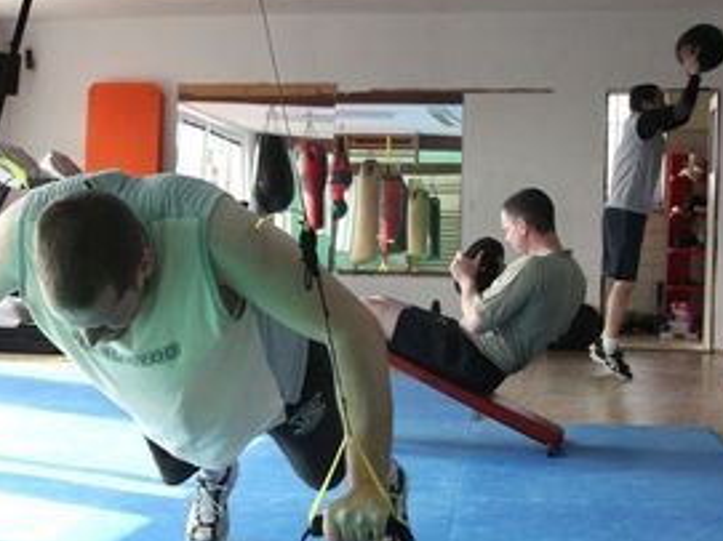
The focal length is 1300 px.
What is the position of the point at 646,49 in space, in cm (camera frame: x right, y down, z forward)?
(215, -167, 1013)

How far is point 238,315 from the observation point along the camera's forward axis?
2.34 metres

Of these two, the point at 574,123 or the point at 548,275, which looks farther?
the point at 574,123

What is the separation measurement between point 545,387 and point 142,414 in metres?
4.98

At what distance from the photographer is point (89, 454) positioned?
4536 millimetres

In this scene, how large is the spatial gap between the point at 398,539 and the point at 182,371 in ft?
1.82

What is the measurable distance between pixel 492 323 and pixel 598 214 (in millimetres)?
5653

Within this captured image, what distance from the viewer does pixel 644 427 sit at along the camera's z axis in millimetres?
5586

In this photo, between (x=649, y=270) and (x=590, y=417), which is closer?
(x=590, y=417)

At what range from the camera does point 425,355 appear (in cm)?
474

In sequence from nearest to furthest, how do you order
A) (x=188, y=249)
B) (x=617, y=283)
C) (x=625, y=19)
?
(x=188, y=249) < (x=617, y=283) < (x=625, y=19)

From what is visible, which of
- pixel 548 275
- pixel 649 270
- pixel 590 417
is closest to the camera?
pixel 548 275

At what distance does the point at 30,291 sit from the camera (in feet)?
7.21

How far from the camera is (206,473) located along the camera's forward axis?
3195 mm

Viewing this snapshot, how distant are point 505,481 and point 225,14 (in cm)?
708

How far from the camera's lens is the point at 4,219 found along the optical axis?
2.20 m

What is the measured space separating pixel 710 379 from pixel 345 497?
6.31m

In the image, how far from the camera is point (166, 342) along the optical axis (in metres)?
2.26

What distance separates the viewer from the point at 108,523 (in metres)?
3.44

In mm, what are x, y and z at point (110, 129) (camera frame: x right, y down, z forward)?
(-2062, -1159, 10582)

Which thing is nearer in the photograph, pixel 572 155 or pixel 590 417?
pixel 590 417

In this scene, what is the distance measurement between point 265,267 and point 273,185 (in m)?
5.57

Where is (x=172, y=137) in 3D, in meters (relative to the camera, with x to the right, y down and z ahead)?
(-1.57, -1.10, 10.67)
